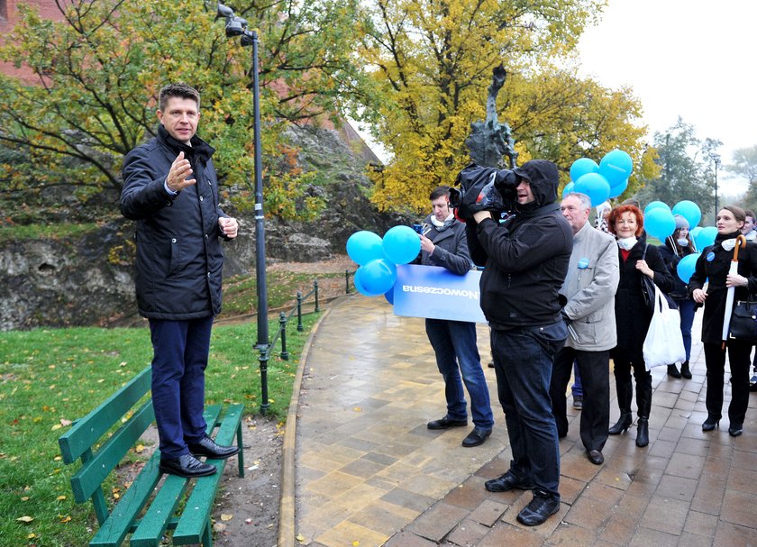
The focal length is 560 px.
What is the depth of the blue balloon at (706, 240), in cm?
700.8
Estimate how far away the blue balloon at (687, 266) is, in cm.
641.2
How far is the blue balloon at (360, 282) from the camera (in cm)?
475.0
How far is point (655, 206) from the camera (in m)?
6.590
